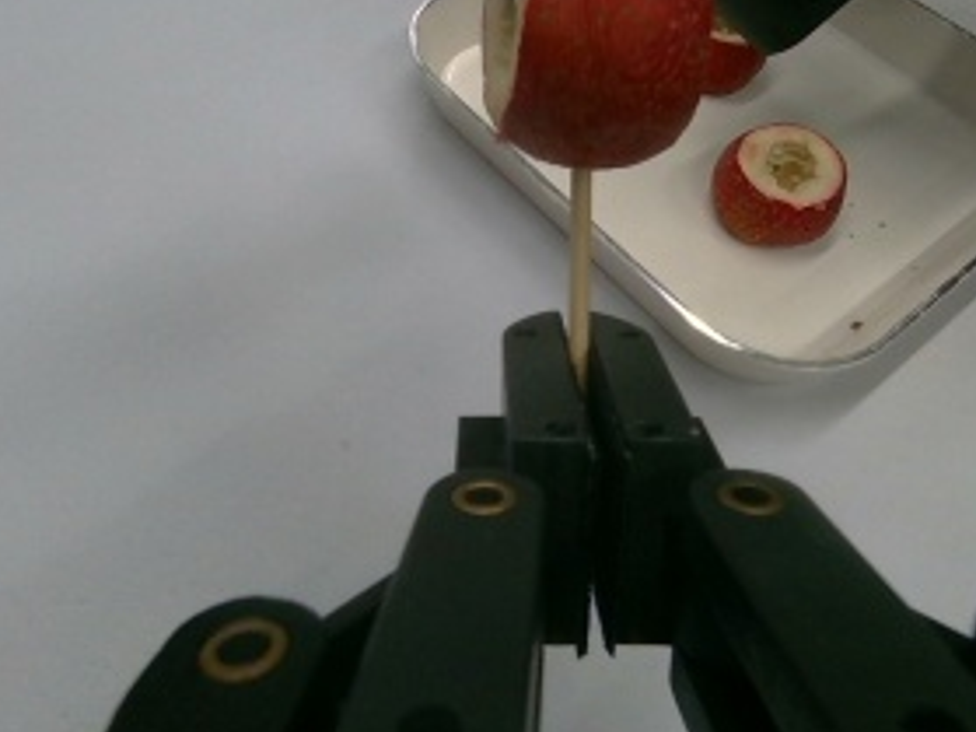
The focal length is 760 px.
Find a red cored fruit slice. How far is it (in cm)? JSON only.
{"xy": [781, 166], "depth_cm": 18.5}
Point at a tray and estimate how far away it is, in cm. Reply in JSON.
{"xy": [960, 138], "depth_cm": 22.5}
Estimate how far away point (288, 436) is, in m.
0.156
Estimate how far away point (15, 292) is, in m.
0.169
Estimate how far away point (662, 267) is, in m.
0.186
